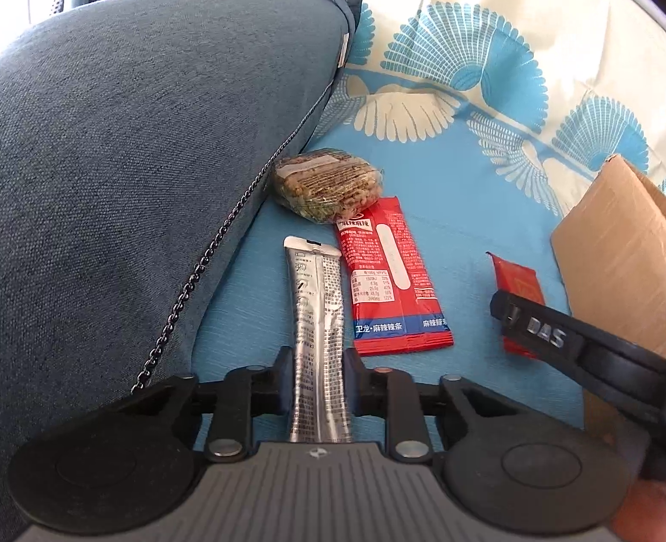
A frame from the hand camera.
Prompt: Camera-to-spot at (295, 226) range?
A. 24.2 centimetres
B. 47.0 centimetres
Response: A

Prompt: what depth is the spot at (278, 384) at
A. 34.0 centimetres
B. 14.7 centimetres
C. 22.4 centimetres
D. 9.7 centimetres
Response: D

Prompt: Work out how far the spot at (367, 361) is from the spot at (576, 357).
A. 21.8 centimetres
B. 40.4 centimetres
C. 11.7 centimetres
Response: C

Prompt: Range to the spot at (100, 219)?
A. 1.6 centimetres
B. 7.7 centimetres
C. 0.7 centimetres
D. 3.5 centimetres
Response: B

